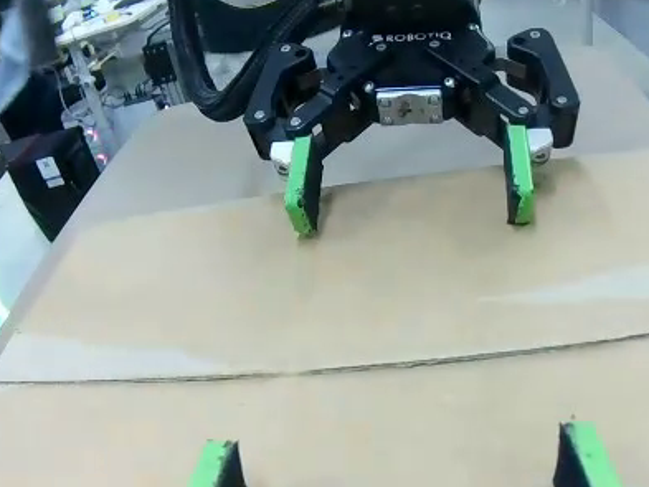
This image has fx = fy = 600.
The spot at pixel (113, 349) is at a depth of 22cm.
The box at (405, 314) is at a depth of 21cm.
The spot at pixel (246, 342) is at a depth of 21cm.
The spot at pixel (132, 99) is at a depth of 228cm.
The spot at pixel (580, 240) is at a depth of 22cm.
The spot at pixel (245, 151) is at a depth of 60cm.
